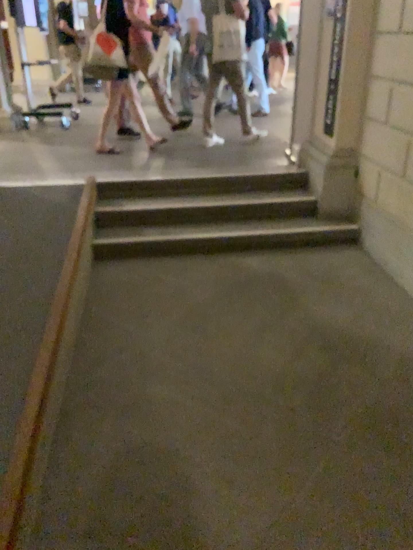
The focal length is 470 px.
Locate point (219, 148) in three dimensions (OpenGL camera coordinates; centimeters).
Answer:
(14, 127, -489)

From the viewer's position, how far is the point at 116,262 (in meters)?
3.43

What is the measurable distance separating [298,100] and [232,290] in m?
1.96

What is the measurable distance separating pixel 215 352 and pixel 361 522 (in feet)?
3.53

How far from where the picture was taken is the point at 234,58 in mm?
4578

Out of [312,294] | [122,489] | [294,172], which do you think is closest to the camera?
[122,489]

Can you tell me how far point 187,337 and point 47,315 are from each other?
0.76m

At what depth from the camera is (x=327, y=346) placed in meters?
2.50

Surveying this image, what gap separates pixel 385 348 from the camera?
247 cm

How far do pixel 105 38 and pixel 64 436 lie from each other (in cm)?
365

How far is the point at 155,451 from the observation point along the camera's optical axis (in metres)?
1.88

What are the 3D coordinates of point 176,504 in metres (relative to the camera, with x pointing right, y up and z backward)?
(-0.10, -0.84, -1.66)

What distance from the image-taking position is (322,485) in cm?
174

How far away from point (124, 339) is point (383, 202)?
1993mm

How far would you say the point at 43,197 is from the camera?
362cm

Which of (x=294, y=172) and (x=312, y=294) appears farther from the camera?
(x=294, y=172)

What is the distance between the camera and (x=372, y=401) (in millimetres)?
2117

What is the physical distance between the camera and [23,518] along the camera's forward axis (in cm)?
153

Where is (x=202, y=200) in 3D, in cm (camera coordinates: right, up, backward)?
(-3, 58, -394)

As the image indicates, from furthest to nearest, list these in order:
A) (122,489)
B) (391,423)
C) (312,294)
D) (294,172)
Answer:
1. (294,172)
2. (312,294)
3. (391,423)
4. (122,489)

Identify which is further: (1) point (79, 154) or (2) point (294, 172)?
(1) point (79, 154)

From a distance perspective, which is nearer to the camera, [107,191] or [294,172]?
[107,191]

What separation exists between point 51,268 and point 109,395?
91 centimetres
